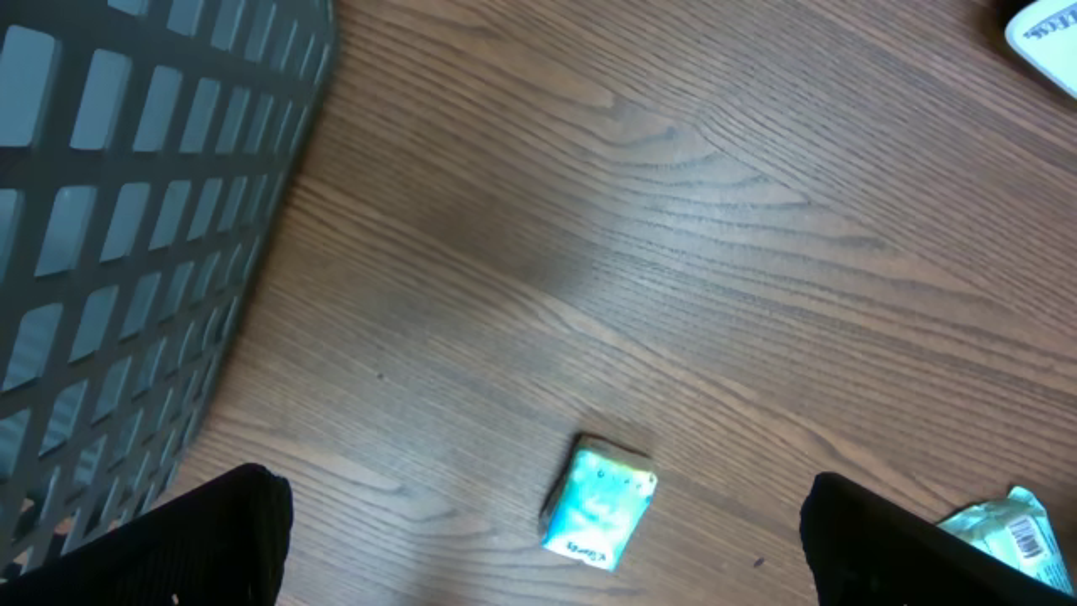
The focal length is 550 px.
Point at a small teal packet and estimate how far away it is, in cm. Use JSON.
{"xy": [603, 490], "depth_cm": 33.7}
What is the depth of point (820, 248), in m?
0.330
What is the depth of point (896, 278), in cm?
33.3
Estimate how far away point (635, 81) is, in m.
0.310
